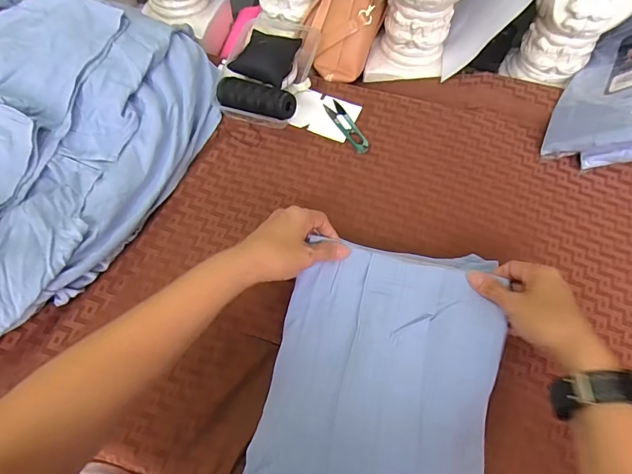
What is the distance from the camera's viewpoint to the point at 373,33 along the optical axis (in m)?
0.65

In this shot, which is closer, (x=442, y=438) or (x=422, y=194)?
(x=442, y=438)

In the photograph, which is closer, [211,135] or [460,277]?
[460,277]

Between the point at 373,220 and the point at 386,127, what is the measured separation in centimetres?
15.1

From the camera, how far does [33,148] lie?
50.9 centimetres

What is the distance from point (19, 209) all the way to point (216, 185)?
0.22 m

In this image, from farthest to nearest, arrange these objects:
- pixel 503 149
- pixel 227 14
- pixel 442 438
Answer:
pixel 227 14 > pixel 503 149 > pixel 442 438

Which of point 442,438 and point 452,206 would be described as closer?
point 442,438

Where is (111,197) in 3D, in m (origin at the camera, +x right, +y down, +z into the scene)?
(-0.232, -0.044, 0.487)

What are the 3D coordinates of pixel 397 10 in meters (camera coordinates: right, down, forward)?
(0.119, -0.332, 0.627)

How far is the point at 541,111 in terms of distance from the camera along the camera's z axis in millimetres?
606

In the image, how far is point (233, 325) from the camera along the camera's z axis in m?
0.47

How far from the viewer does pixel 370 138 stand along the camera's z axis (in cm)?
59.9

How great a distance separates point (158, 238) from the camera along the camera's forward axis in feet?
1.70

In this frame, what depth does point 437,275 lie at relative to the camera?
0.46 m

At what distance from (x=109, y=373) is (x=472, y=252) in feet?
1.32

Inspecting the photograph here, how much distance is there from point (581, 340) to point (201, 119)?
0.51 m

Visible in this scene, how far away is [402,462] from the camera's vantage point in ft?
1.20

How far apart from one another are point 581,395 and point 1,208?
0.59m

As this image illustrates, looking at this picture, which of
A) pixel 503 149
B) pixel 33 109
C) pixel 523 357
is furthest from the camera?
pixel 503 149

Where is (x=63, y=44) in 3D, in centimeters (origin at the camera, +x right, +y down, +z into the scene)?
(-32.4, -24.7, 55.0)

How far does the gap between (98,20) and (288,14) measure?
27.0 cm

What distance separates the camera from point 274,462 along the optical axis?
1.233 feet
